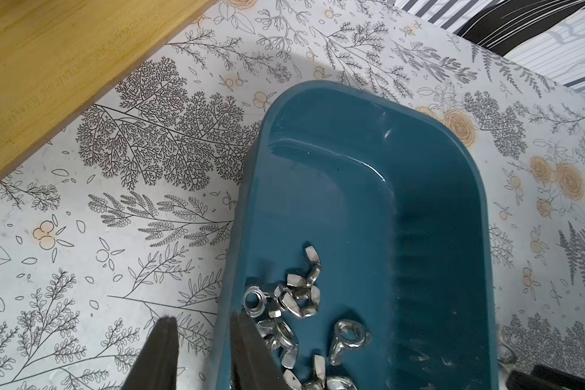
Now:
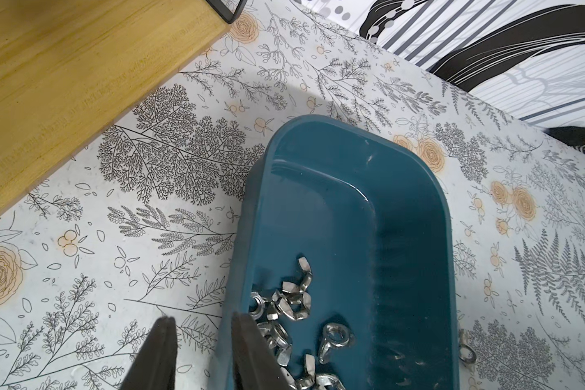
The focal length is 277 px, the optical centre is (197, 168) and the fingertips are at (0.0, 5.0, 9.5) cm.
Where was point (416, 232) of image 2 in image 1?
[444, 216]
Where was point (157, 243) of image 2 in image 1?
[144, 234]
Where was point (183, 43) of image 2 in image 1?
[170, 10]
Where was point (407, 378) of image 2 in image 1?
[432, 382]
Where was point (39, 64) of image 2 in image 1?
[7, 39]
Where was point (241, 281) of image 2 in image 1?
[234, 274]
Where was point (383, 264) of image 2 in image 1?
[404, 253]
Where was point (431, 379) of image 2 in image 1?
[462, 381]
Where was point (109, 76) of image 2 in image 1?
[86, 49]
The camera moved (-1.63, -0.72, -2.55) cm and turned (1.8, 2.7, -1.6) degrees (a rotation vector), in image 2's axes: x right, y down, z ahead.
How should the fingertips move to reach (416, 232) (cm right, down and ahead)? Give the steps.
Same point in image 1: (444, 216)
Lens distortion: small
Corrected for the turn = (444, 216) rotated by (-1.8, -2.7, 1.6) degrees = (421, 229)
Disparity in x = 421 - 416 = 5 px, too small to triangulate
Depth by eye ~ 23.8 cm
Right of the camera ~ 18.9 cm
Down from the camera ~ 5.1 cm
From the fingertips = (right, down, depth) - fingertips = (18.9, 5.1, 23.8) - (0.0, 5.0, 9.5) = (18.9, 0.1, 14.3) cm
Is that point where the fingertips would close? no
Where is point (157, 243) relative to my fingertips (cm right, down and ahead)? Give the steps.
Same point in image 1: (144, 234)
Lens distortion: small
Corrected for the turn = (144, 234) rotated by (-1.8, -2.7, 1.6) degrees = (128, 242)
Disparity in x = 128 - 157 = -29 px
Pixels from centre = 128 - 197 = -69 px
Depth = (focal length * move right - pixels from centre * move ahead) / disparity = (277 * (-1.63) - (-69) * (-2.55)) / (-29) = (-451.51 - 175.95) / (-29) = -627.46 / (-29) = 21.6 cm
Right of the camera ~ -3.1 cm
Down from the camera ~ 5.5 cm
From the fingertips = (right, down, depth) - fingertips = (-3.1, 5.5, 21.6) - (0.0, 5.0, 9.5) = (-3.1, 0.5, 12.1) cm
Is that point where the fingertips would close? no
